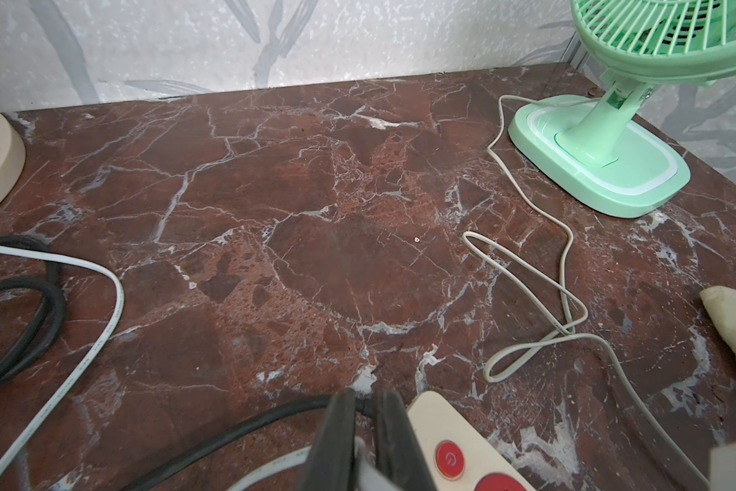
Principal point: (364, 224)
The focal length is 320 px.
Measured from the gripper fingertips, where does the green desk fan sit? Use inches and the camera axes x right, y down, z forward, and give x, y, z. (9.7, -8.0, 5.8)
Work out the vector from the gripper's fingertips to the red button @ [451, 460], giving x, y, z in inches along the camera axes x right, y down, z forward. (1.9, 2.7, 3.2)
